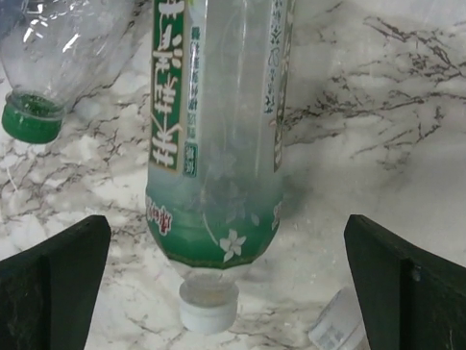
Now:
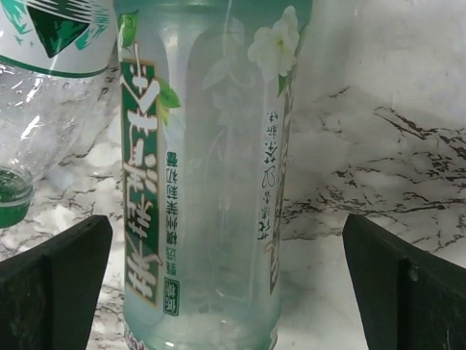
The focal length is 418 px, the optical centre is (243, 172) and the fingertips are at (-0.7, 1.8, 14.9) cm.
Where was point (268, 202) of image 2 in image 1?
[273, 79]
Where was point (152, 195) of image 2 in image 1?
[177, 71]
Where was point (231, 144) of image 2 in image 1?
[243, 23]
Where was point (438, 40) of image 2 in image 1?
out of view
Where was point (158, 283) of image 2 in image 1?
[178, 150]
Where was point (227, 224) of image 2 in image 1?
[239, 94]
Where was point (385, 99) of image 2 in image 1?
[373, 9]
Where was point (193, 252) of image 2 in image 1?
[210, 118]
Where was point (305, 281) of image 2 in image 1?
[304, 182]
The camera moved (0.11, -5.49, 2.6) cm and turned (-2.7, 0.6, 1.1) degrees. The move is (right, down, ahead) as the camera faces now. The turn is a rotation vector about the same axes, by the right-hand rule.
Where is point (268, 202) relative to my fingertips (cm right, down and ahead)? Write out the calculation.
Match in image 1: (273, 79)
Lens distortion: small
With the camera's turn undone = (273, 79) rotated by (2.7, -0.6, -1.1) degrees = (267, 58)
Parallax in y = 58 - 202 = -144 px
Pixels from centre = 58 - 172 = -114 px
Depth = (focal length * move down - pixels from centre * move ahead) / parallax = (418 * (-5.49) - (-114) * 2.6) / (-144) = (-2294.82 - (-296.4)) / (-144) = -1998.42 / (-144) = 13.9 cm
Right of the camera = (x - centre x) * depth / focal length = (268 - 243) * 13.9 / 418 = 0.8 cm
Down from the camera = (y - centre y) * depth / focal length = (202 - 172) * 13.9 / 418 = 1.0 cm
From the fingertips = (right, down, depth) - fingertips = (0.8, 1.0, 13.9) - (-0.7, 1.8, 14.9) = (1.5, -0.8, -1.0) cm
If I closed now, would that point be between the fingertips? maybe
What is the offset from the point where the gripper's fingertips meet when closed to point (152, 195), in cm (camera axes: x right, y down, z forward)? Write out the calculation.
Match in image 1: (177, 71)
Lens distortion: small
With the camera's turn undone = (177, 71) rotated by (2.7, -0.6, -1.1) degrees = (169, 51)
Parallax in y = 51 - 195 = -144 px
Pixels from centre = 51 - 172 = -121 px
Depth = (focal length * move down - pixels from centre * move ahead) / parallax = (418 * (-5.49) - (-121) * 2.6) / (-144) = (-2294.82 - (-314.6)) / (-144) = -1980.22 / (-144) = 13.8 cm
Right of the camera = (x - centre x) * depth / focal length = (152 - 243) * 13.8 / 418 = -3.0 cm
Down from the camera = (y - centre y) * depth / focal length = (195 - 172) * 13.8 / 418 = 0.8 cm
From the fingertips = (right, down, depth) - fingertips = (-3.0, 0.8, 13.8) - (-0.7, 1.8, 14.9) = (-2.3, -1.0, -1.1) cm
If I closed now, would that point be between the fingertips? maybe
